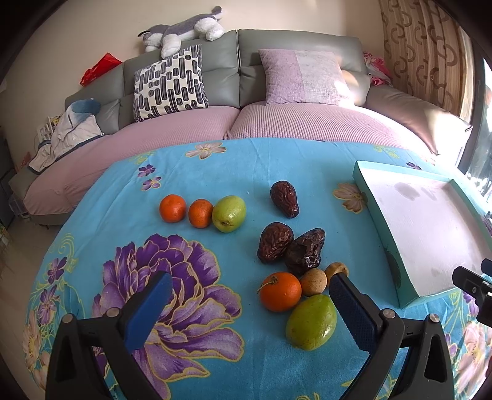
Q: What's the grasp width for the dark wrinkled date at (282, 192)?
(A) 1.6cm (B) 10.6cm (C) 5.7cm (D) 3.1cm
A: (D)
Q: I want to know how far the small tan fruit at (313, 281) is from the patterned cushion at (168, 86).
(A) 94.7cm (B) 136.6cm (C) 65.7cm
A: (A)
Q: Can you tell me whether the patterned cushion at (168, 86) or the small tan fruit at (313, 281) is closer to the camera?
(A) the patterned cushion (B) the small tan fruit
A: (B)
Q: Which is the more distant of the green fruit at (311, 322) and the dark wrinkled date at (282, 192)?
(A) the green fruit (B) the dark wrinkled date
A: (B)
